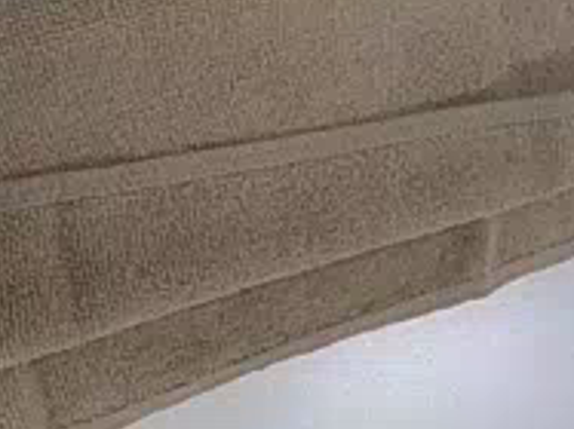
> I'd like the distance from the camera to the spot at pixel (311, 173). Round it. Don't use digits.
Twenty-four centimetres.
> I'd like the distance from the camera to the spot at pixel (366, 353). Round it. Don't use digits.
Thirty centimetres.
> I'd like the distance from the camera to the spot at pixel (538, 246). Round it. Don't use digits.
Thirty-one centimetres.
